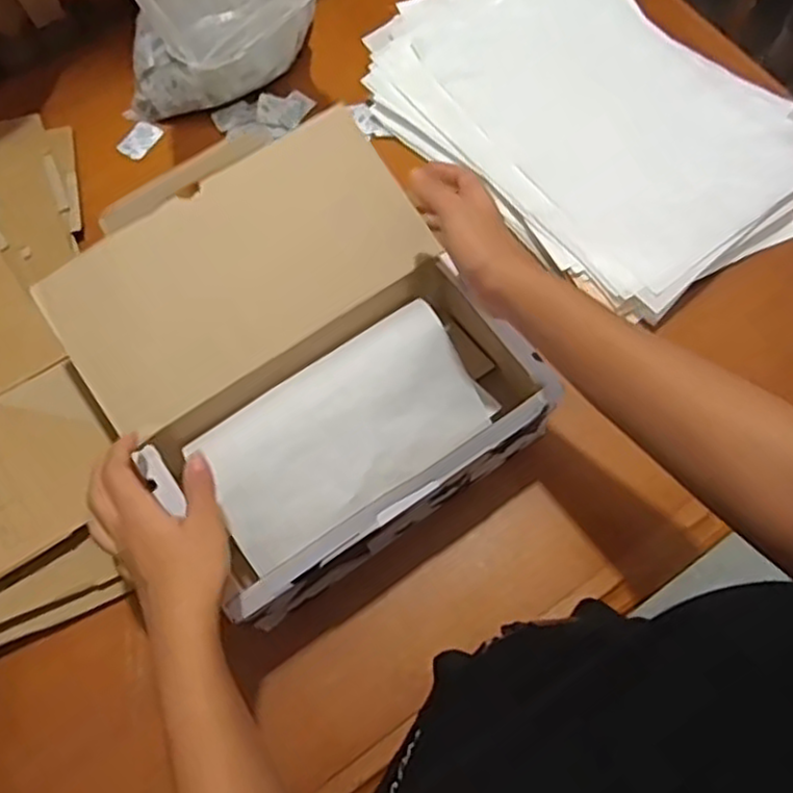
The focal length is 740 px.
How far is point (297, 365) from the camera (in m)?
0.518
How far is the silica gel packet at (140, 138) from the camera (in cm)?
73.9
